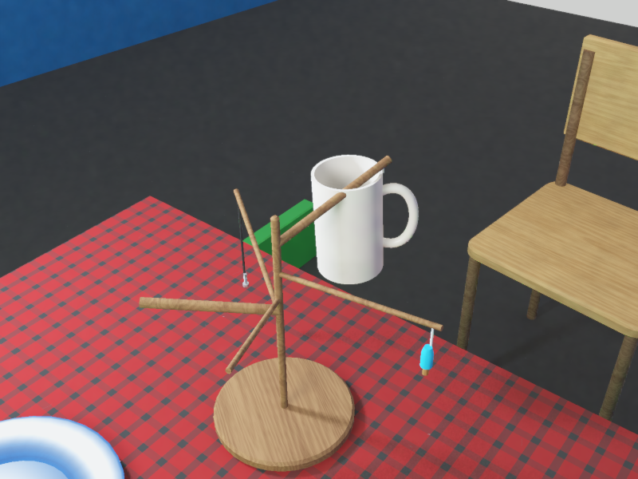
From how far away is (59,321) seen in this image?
93.3 cm

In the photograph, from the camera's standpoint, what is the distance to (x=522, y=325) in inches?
83.51

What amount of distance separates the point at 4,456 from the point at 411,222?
48.9 cm

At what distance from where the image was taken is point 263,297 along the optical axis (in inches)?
38.17

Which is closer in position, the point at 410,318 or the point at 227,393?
the point at 410,318

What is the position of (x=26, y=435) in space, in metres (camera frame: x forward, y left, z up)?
(0.769, 0.311, -0.208)

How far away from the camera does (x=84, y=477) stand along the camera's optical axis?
0.729 meters

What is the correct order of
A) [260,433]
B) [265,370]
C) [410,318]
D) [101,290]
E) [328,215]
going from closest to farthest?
[410,318]
[328,215]
[260,433]
[265,370]
[101,290]

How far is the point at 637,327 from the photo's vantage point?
1.439m

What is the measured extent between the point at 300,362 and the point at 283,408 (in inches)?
2.87

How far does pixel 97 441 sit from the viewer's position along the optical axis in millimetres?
759

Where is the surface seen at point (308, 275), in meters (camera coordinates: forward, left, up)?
(1.008, 0.015, -0.049)

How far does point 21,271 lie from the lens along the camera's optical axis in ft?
3.339

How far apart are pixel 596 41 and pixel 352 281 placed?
1190 millimetres

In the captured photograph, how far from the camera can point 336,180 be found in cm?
76.0

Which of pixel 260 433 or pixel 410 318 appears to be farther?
pixel 260 433

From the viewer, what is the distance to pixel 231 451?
2.475 ft

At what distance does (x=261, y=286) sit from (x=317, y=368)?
186 millimetres

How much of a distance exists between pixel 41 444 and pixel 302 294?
371mm

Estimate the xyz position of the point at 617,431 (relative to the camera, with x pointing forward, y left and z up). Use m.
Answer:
(0.784, -0.324, -0.208)

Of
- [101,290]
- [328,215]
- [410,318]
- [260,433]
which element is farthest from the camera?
[101,290]

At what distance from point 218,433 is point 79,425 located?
15.1 cm
